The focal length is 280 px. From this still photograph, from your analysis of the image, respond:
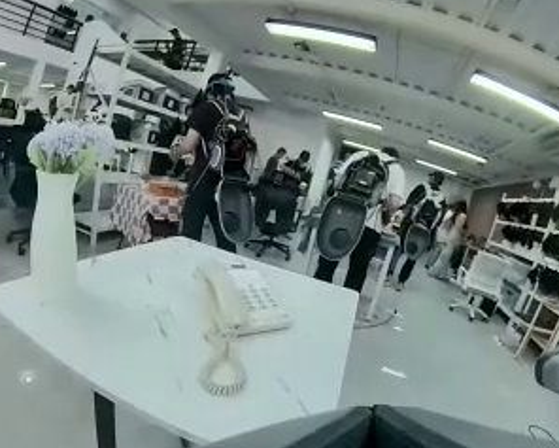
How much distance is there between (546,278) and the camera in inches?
90.96

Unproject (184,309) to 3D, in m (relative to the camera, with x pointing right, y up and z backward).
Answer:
(-0.209, -0.174, -0.609)

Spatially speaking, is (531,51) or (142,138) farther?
(142,138)

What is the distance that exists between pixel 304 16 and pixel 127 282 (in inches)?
132.65

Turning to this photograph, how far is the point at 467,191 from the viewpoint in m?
4.518

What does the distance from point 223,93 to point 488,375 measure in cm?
304.9

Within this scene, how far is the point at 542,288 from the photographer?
2.328 metres

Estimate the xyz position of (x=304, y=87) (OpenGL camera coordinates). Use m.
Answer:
(0.357, 2.429, -5.036)

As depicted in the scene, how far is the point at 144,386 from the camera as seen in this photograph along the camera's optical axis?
0.367 metres

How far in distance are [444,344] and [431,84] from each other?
3.544 metres

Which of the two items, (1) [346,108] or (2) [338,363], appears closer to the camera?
(2) [338,363]

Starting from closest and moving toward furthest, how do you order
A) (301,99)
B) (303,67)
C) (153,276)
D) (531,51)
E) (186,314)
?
(186,314) → (153,276) → (531,51) → (303,67) → (301,99)

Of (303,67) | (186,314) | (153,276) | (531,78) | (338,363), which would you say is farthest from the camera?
(303,67)

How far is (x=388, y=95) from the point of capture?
14.225 ft

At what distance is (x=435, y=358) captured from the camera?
185.1 cm

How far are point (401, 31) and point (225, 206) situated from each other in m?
2.539

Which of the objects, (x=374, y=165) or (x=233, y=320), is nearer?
(x=233, y=320)

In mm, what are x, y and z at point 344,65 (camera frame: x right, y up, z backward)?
(859, 2453, -4139)

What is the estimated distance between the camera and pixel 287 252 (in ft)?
12.949

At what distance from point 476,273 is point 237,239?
111.05 inches

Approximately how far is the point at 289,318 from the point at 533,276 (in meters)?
3.672

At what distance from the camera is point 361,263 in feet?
6.696

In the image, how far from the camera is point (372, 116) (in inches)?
192.37
